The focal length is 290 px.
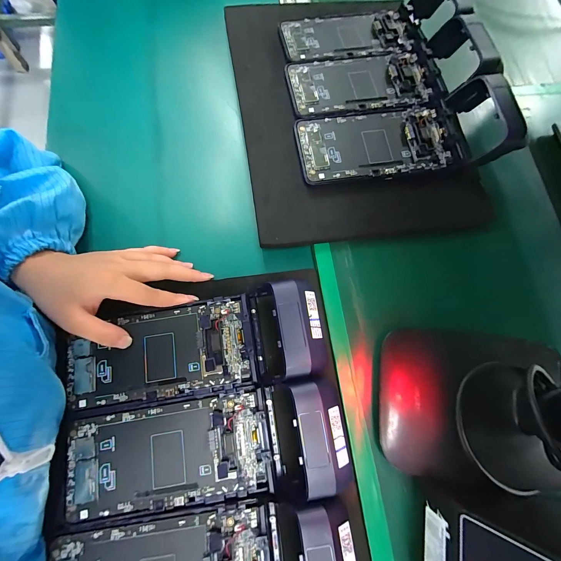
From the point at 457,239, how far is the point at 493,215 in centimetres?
5.5

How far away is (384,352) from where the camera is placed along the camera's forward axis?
269 mm

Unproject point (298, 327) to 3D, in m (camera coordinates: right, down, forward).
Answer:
(0.014, 0.037, 0.227)

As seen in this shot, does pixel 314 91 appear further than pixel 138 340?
Yes

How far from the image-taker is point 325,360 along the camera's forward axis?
0.236 m

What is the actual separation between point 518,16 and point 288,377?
26.97 inches

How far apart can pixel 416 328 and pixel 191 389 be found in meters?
0.211

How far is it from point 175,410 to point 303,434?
0.111 metres

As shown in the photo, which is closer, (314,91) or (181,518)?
(181,518)

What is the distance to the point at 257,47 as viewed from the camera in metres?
0.354

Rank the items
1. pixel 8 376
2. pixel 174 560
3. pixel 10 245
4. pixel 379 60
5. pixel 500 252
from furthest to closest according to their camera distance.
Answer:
pixel 379 60
pixel 500 252
pixel 10 245
pixel 174 560
pixel 8 376

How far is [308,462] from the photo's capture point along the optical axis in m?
0.205

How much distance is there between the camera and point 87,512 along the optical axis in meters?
0.224

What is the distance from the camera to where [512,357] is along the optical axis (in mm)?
249

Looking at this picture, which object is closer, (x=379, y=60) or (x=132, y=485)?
(x=132, y=485)

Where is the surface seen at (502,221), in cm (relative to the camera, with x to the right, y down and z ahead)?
(24.3, -6.4, 31.7)

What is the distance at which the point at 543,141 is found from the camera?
359 millimetres

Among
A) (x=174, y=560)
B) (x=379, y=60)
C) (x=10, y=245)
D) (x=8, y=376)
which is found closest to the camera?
(x=8, y=376)

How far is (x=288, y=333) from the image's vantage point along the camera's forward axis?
0.742 feet

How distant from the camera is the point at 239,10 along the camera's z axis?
1.279 ft

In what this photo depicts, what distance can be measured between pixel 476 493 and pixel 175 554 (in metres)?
0.230

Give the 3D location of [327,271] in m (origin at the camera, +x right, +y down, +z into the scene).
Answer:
(0.048, -0.009, 0.292)

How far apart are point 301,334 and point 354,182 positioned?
174 millimetres
